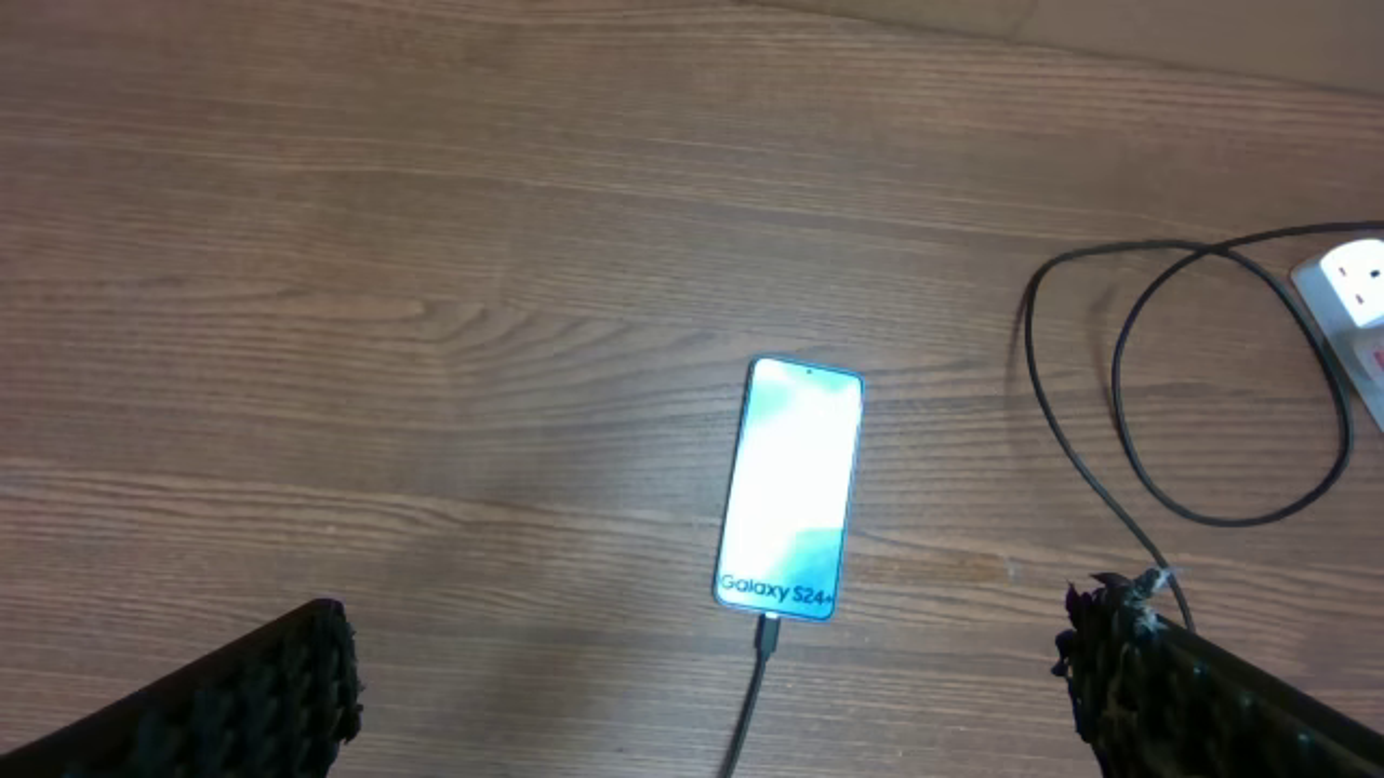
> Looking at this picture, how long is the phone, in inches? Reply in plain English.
The real-world length of the phone comes to approximately 6.1 inches.
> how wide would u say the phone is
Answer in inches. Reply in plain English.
Width-wise, the phone comes in at 3.0 inches.
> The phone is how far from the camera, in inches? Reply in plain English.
In this image, the depth of the phone is roughly 17.1 inches.
